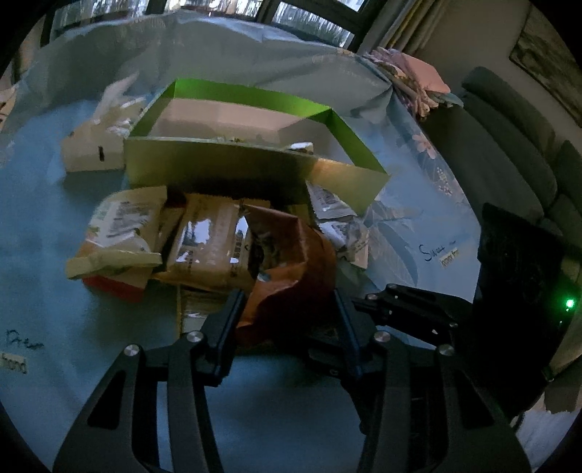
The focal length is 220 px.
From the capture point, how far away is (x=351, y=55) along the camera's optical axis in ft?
1.641

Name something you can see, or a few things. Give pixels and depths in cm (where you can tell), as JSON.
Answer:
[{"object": "glossy tan packet", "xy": [215, 239], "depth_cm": 14.7}, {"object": "open green box", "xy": [226, 170], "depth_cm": 17.8}, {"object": "light blue cloth", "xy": [273, 407], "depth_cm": 11.5}, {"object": "white tissue pack", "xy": [98, 145]}, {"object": "cream packet", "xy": [120, 229], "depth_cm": 11.3}, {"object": "grey sofa", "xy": [516, 153]}]

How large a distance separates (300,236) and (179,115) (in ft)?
0.962

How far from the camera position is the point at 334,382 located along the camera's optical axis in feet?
0.453

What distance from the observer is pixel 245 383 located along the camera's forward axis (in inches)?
4.75

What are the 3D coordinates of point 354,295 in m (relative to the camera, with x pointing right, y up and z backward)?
(0.057, -0.053, -0.194)

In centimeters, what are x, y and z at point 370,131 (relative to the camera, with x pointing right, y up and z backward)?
(22.1, 30.0, -55.1)

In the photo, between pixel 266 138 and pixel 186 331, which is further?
pixel 266 138

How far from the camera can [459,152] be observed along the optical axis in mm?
649

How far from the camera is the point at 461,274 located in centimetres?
29.8

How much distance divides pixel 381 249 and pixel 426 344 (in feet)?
0.408

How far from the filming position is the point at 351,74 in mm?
541

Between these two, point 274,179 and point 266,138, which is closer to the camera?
point 274,179

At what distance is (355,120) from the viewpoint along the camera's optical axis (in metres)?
0.550

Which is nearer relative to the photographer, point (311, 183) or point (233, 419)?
point (233, 419)

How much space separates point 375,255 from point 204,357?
21.4cm

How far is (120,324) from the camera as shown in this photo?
0.365ft

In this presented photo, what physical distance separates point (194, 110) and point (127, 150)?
0.621 ft
